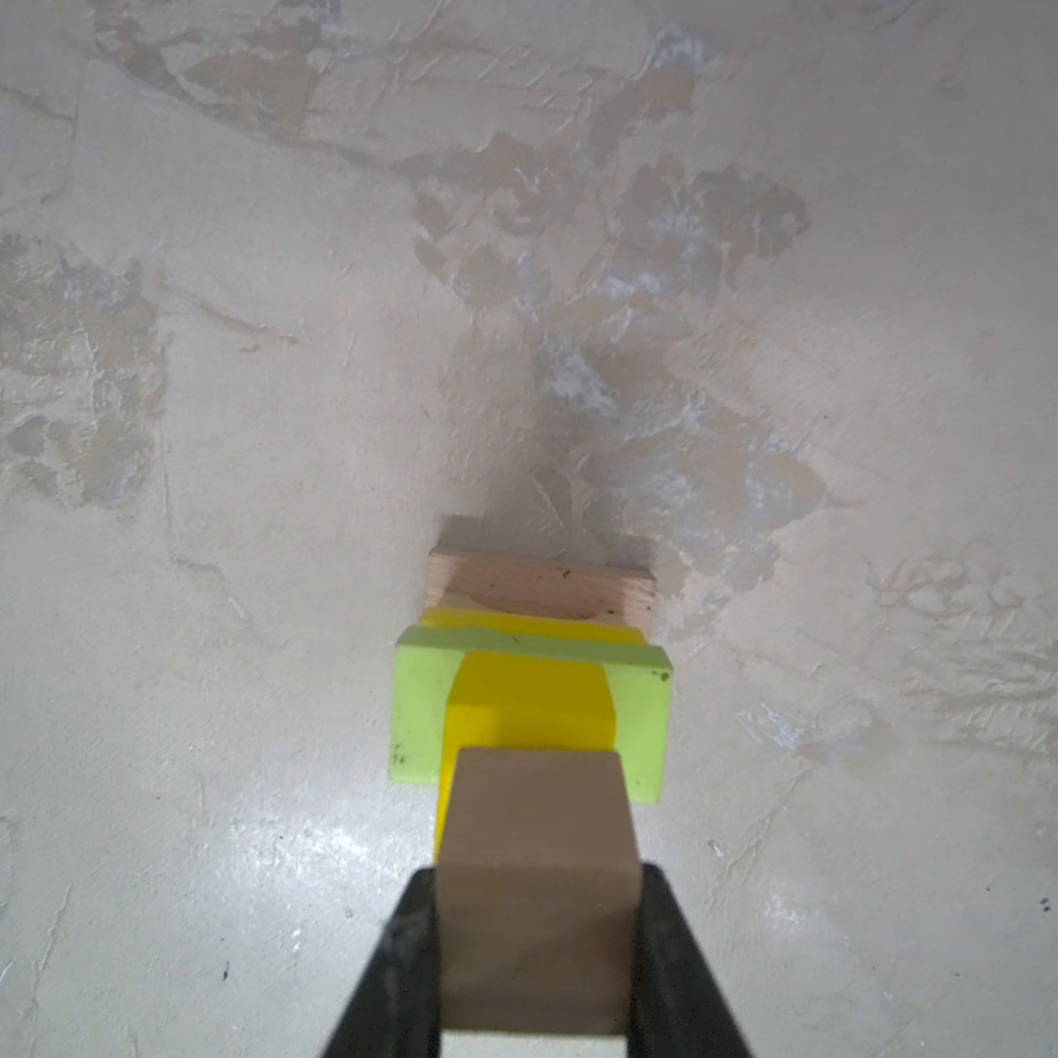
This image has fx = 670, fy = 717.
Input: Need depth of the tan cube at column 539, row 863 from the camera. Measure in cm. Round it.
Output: approximately 8 cm
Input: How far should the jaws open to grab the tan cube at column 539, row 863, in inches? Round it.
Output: approximately 1 in
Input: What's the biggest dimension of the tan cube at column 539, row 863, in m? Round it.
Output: approximately 0.04 m
